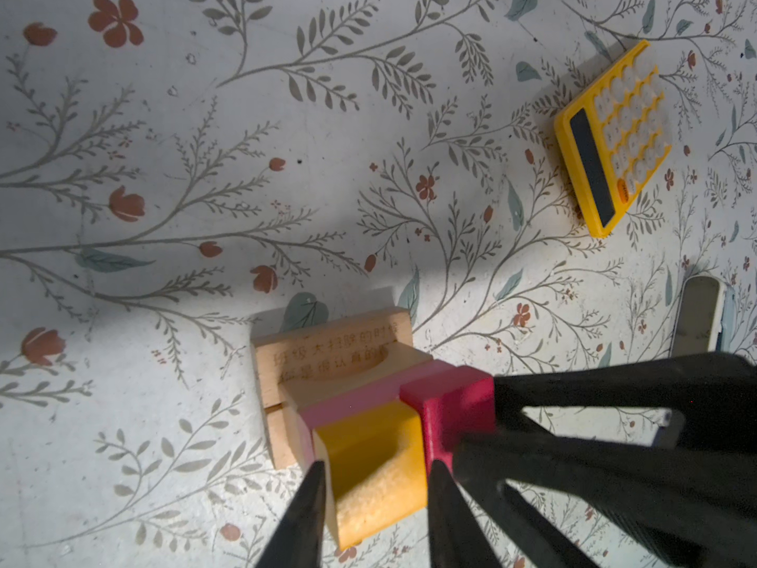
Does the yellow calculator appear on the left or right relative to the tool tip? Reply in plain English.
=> The yellow calculator lies to the gripper's right.
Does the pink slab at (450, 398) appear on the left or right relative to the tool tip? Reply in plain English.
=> The pink slab at (450, 398) lies to the gripper's right.
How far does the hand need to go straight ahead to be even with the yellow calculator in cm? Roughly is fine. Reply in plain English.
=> The yellow calculator lies ahead of the gripper tips, along the gripper axis, by 20 cm.
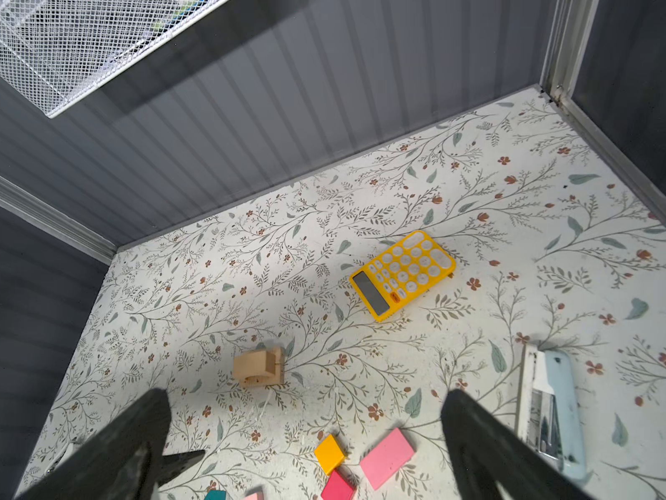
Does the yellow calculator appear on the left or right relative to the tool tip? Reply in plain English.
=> The yellow calculator lies to the gripper's right.
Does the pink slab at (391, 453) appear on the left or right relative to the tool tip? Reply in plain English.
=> The pink slab at (391, 453) lies to the gripper's right.
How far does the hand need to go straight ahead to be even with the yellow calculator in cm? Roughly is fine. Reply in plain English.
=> The yellow calculator lies ahead of the gripper tips, along the gripper axis, by 30 cm.
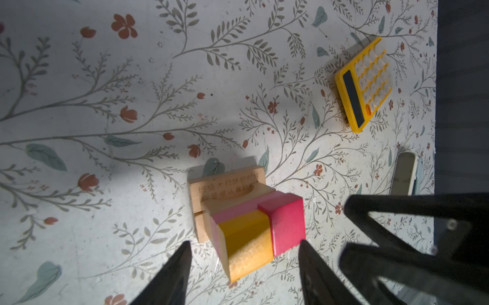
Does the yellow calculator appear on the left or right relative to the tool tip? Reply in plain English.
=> The yellow calculator lies to the gripper's right.
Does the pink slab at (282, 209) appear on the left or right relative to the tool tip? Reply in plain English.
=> The pink slab at (282, 209) lies to the gripper's right.
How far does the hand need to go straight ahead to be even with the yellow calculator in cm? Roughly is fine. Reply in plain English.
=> The yellow calculator lies ahead of the gripper tips, along the gripper axis, by 20 cm.
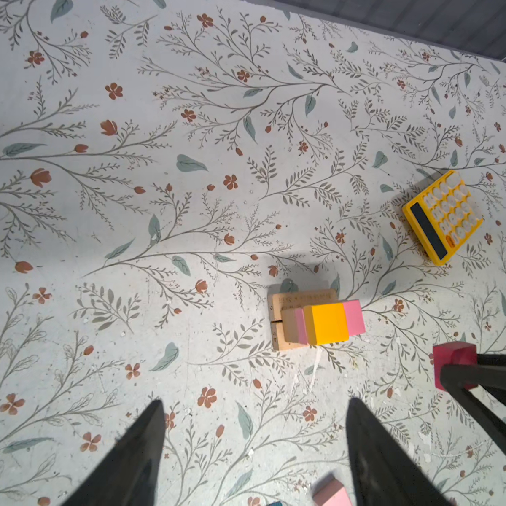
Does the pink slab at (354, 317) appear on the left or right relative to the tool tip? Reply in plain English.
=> The pink slab at (354, 317) lies to the gripper's right.
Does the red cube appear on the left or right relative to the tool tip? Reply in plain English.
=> The red cube lies to the gripper's right.
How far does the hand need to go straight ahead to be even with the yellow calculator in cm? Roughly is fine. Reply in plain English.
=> The yellow calculator lies ahead of the gripper tips, along the gripper axis, by 30 cm.
